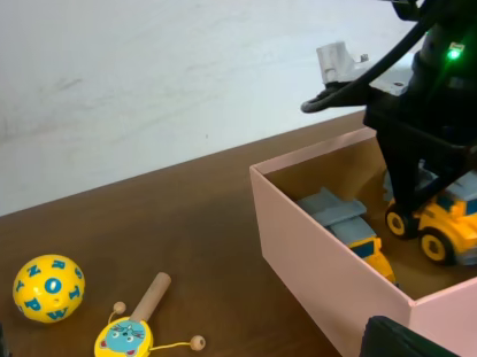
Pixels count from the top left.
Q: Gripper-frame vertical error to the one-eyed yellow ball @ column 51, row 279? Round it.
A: Down: 13 centimeters
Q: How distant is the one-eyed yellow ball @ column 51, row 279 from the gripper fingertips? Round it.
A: 27 centimeters
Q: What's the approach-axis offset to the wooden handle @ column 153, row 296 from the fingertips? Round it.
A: 20 centimeters
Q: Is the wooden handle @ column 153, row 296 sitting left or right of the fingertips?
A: Left
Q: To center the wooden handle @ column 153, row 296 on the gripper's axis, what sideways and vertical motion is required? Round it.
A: Left: 3 centimeters and down: 16 centimeters
